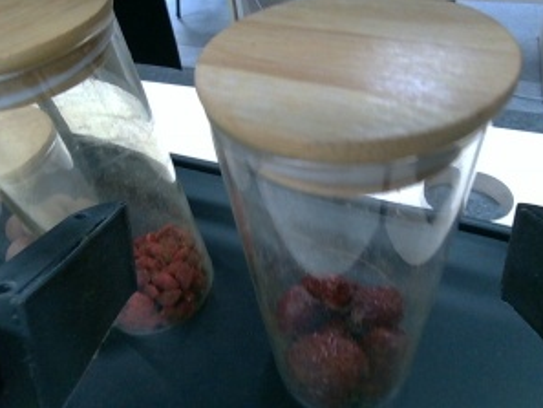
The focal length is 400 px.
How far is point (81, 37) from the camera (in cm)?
11.4
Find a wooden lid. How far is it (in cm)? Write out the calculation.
Pixel: (353, 77)
Edge pixels: (196, 78), (516, 78)
Size in pixels = 516 - 196 = 320 px
Real size: about 6.2 cm
Depth = focal length * real size / size in pixels = 400 * 6.2 / 320 = 7.8 cm
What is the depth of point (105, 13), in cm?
12.2
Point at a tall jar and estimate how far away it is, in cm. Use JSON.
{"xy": [13, 70], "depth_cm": 10.5}
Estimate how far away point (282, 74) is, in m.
0.081
